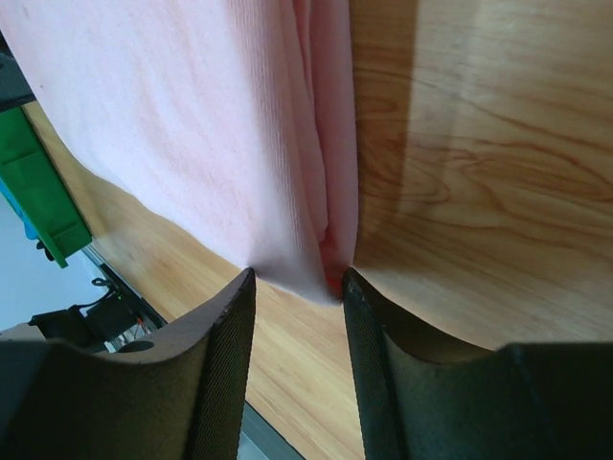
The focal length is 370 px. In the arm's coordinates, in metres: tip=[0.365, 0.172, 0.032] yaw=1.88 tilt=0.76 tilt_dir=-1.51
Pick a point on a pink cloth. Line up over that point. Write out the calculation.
Pink cloth: at (209, 107)
Going straight down, the gripper lands at: (299, 279)
Offset right in the picture ≈ -0.031 m
Offset up in the picture ≈ 0.064 m
Picture right, in the arm's axes = (cos(yaw), sin(yaw)) = (cos(1.88), sin(1.88)) = (-0.304, 0.953)
Picture up, in the arm's axes = (-sin(yaw), cos(yaw)) = (-0.953, -0.304)
Move = offset right × picture right + offset up × picture up = -0.031 × (-0.304, 0.953) + 0.064 × (-0.953, -0.304) = (-0.052, -0.049) m
New position = tip + move = (0.365, 0.172) + (-0.052, -0.049) = (0.313, 0.123) m
Distance to move = √((-0.052)² + (-0.049)²) = 0.071 m
Lined up to begin with (within 0.02 m)? 0.071 ≥ 0.02, so no
